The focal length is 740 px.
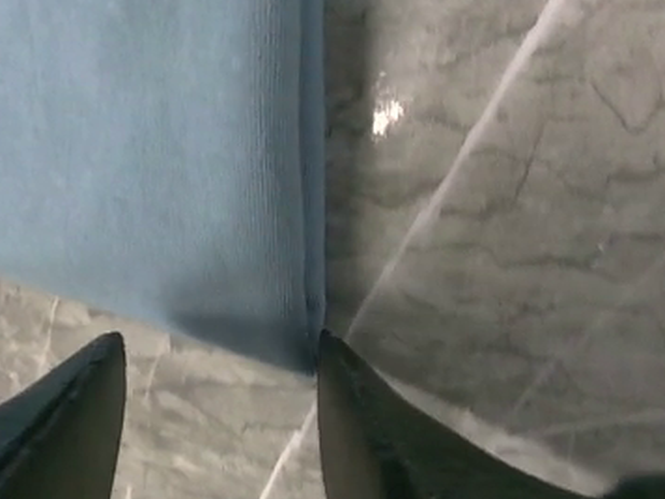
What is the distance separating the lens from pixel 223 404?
7.13 inches

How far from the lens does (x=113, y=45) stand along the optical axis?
133mm

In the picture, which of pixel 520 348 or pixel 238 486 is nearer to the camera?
pixel 520 348

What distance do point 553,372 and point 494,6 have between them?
0.211 ft

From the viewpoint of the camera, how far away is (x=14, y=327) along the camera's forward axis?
0.691ft

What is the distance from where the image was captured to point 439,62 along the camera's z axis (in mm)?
123

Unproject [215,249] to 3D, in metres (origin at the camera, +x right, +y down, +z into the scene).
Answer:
(-0.023, 0.000, 0.142)

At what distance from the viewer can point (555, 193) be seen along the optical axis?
4.85 inches

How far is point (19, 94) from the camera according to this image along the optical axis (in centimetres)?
14.8

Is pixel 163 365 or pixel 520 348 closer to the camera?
pixel 520 348

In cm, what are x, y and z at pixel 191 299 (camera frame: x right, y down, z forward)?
(-3.0, 1.1, 15.3)

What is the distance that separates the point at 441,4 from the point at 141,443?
0.479ft

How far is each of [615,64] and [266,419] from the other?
0.359 feet

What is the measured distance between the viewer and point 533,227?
12.7cm

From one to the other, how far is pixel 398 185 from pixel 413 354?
0.035 metres

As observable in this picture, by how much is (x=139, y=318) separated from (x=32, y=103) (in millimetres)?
53

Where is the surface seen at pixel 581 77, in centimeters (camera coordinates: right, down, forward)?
(3.7, -2.6, 11.4)

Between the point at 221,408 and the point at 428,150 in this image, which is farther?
the point at 221,408

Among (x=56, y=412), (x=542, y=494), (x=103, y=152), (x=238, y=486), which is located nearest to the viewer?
(x=542, y=494)

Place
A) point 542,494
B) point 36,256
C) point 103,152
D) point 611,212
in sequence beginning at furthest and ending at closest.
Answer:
point 36,256
point 103,152
point 611,212
point 542,494

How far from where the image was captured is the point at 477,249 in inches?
5.25

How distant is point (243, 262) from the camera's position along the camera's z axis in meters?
0.142
